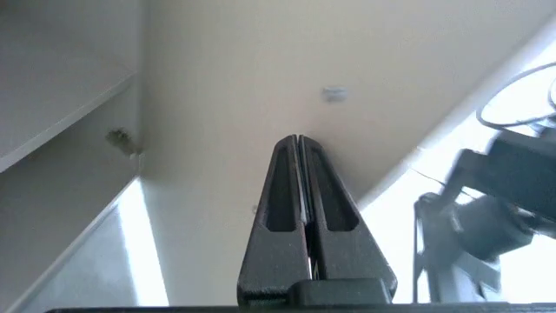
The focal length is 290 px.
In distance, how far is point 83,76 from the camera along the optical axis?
1.388 feet

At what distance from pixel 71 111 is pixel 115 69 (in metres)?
0.116

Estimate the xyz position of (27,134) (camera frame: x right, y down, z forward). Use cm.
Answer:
(-29.5, -3.1, 33.0)

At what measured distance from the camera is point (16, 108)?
340mm

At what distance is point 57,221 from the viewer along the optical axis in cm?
52.2

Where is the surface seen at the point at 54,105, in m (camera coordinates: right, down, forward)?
(-0.295, -0.073, 0.370)

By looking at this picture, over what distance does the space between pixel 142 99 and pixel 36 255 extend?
0.333 meters

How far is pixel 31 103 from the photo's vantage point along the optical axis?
355 millimetres

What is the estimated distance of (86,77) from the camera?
423mm

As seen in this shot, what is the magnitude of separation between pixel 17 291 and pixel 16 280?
1.8 cm

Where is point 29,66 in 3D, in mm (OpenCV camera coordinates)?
(-343, -130, 387)

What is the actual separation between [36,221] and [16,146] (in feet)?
0.912

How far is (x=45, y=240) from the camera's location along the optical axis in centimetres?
50.7

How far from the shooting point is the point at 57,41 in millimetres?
442

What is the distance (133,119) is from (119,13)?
189mm

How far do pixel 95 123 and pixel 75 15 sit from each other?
21.6cm

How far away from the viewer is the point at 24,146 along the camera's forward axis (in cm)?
32.5

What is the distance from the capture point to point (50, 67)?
0.405m
